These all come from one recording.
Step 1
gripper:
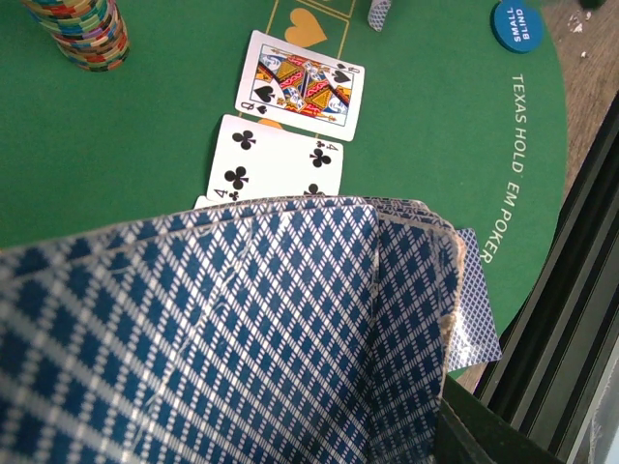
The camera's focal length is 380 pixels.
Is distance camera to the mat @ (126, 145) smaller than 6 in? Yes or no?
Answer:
No.
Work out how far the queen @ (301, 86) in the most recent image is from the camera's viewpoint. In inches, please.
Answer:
10.5 in.
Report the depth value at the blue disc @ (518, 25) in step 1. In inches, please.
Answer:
12.5 in.
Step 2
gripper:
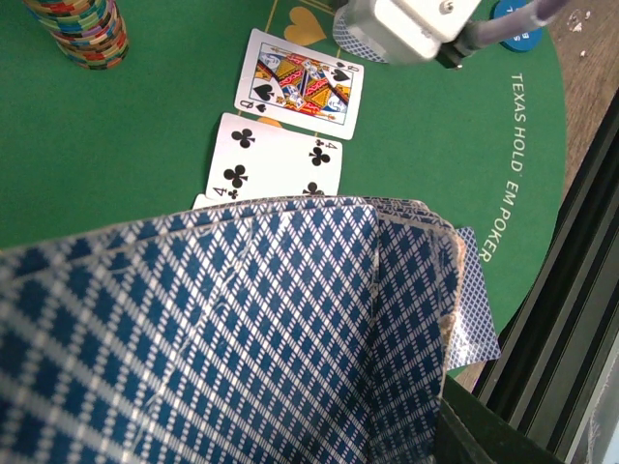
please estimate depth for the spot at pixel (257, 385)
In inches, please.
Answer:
2.3 in.
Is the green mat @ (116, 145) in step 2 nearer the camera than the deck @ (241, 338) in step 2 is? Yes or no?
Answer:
No.
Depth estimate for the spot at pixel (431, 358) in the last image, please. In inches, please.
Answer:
2.5 in.
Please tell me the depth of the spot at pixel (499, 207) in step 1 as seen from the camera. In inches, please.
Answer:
11.7 in.
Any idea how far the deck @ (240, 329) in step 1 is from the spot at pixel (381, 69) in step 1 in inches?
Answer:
11.0 in.
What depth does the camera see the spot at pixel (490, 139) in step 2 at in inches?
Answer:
11.9 in.
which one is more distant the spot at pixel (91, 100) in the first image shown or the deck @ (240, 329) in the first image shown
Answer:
The spot at pixel (91, 100) in the first image shown.
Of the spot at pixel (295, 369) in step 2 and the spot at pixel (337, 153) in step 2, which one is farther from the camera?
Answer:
The spot at pixel (337, 153) in step 2.
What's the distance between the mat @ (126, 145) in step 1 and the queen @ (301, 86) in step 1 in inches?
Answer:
4.9 in.
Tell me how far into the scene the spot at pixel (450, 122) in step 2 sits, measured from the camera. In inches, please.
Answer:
11.6 in.
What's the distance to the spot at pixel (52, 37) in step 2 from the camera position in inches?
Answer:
9.2 in.
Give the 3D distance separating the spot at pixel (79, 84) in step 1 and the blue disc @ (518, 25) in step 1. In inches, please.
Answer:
13.4 in.
